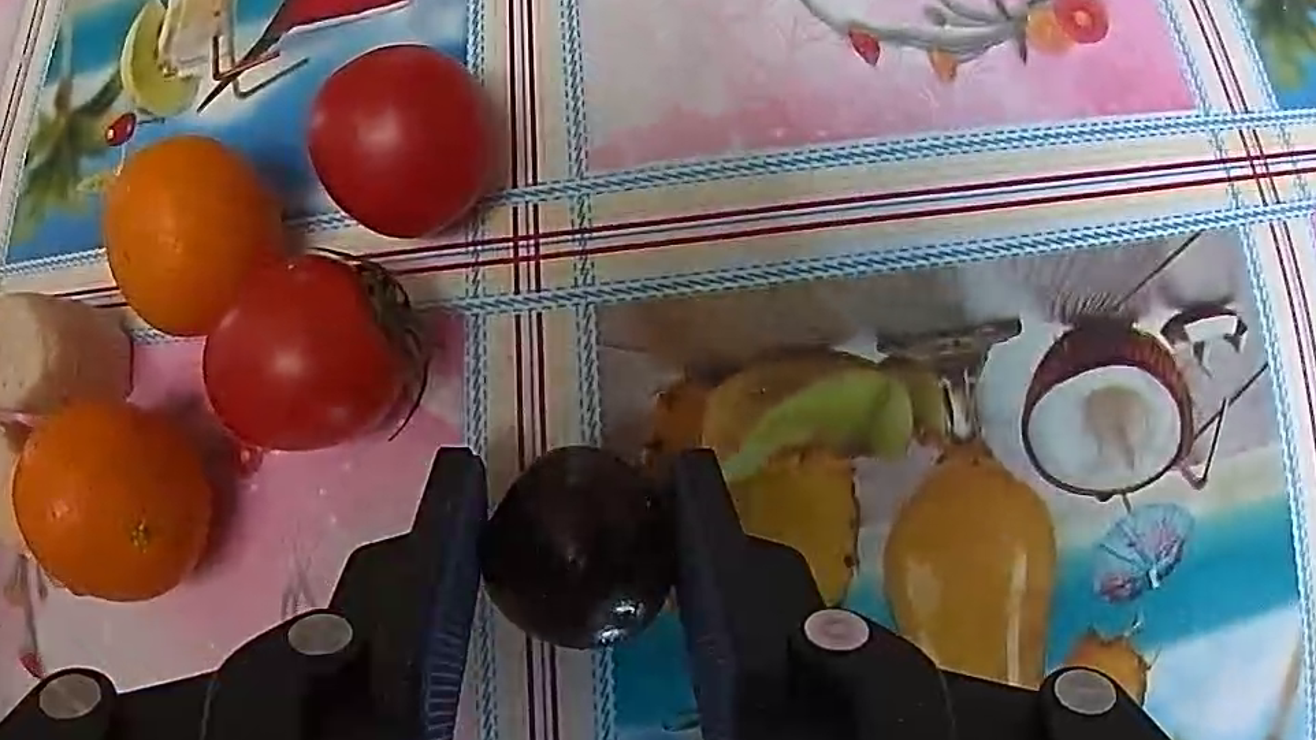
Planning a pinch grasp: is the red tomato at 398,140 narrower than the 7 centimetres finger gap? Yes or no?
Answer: yes
